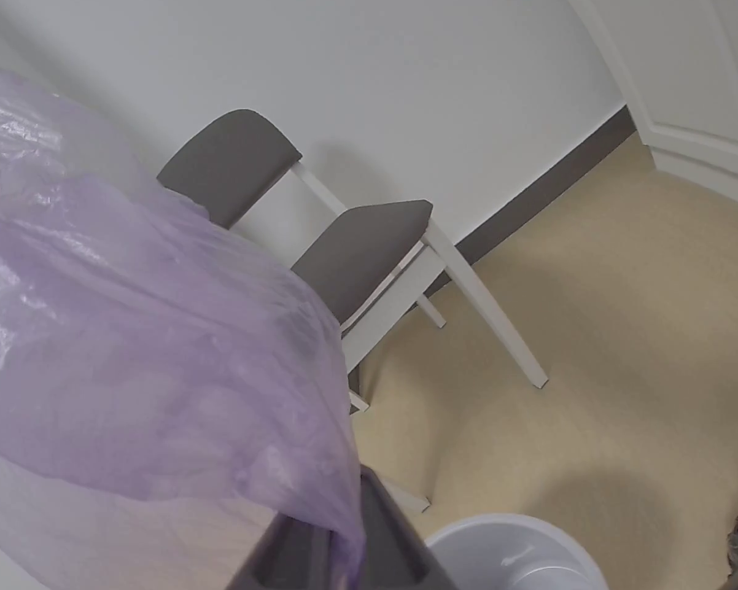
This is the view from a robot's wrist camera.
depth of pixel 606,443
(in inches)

16.4 in

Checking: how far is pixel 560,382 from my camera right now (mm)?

549 mm

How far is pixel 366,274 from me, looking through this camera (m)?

0.378 m

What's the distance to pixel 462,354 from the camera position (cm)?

78.4 cm

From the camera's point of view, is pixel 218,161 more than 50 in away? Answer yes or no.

No

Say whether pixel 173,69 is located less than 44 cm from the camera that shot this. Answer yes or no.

No

